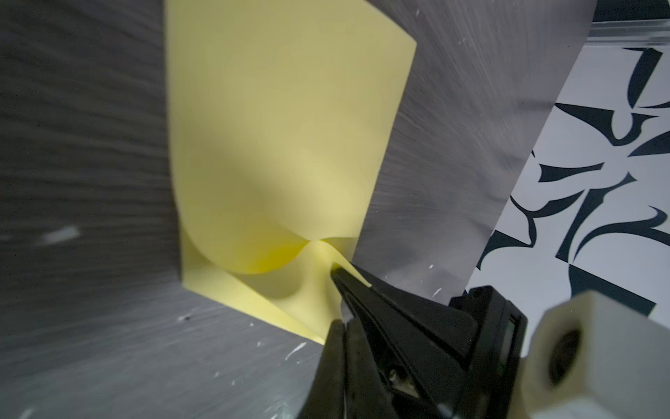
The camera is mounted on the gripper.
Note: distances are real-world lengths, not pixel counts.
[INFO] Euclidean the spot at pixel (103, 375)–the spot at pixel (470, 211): 38cm
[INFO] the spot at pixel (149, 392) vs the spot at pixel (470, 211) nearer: the spot at pixel (149, 392)
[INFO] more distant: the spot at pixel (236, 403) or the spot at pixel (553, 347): the spot at pixel (236, 403)
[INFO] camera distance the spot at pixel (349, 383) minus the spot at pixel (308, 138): -3cm
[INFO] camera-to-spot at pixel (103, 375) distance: 8cm
